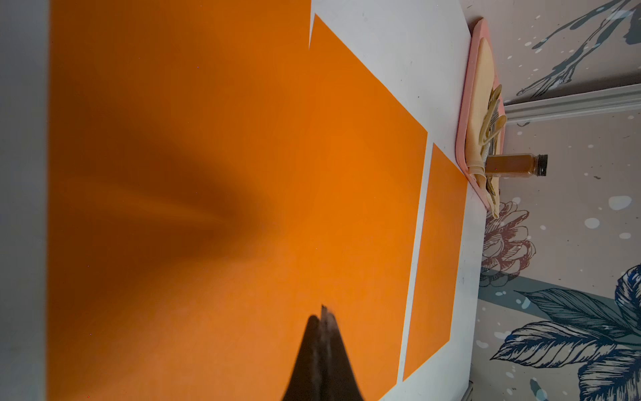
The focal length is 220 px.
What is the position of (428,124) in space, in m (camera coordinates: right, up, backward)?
(0.141, 0.086, -0.290)

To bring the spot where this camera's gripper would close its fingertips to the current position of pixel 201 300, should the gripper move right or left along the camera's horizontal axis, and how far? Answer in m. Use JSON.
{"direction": "left", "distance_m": 0.056}

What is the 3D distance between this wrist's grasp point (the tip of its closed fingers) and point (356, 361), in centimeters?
14.7

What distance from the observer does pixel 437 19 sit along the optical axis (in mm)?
288

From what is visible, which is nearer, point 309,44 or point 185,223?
point 185,223

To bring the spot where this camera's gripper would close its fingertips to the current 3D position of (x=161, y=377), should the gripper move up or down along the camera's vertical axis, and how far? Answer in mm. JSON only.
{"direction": "down", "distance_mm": 23}

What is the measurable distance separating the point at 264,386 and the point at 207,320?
6.1 centimetres

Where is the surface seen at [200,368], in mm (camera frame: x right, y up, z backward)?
(-57, -78, -109)

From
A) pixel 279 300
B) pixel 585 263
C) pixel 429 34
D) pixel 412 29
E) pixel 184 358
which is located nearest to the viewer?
pixel 184 358

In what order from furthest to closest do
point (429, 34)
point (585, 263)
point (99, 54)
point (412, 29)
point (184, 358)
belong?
point (585, 263) → point (429, 34) → point (412, 29) → point (184, 358) → point (99, 54)

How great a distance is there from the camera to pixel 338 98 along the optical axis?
0.543 ft

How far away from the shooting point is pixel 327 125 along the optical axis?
159 mm

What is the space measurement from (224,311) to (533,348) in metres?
0.793

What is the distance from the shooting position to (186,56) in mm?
96

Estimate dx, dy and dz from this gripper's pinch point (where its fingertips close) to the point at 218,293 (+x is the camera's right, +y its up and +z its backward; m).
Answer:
(-0.050, 0.005, -0.017)

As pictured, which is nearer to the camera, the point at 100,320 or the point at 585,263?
the point at 100,320

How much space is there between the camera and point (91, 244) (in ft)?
0.262

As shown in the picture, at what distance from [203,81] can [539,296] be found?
2.682 ft

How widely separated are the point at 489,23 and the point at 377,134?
43.1 cm

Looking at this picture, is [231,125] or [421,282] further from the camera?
[421,282]

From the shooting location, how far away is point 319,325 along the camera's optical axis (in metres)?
0.084

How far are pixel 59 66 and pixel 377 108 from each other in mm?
191

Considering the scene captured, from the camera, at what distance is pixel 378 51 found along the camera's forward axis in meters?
0.198

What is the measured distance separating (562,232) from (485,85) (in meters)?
0.407

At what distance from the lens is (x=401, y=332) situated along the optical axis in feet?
0.888

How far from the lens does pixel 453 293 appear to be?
1.404 feet

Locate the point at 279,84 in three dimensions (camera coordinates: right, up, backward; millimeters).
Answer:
(-23, 60, -129)
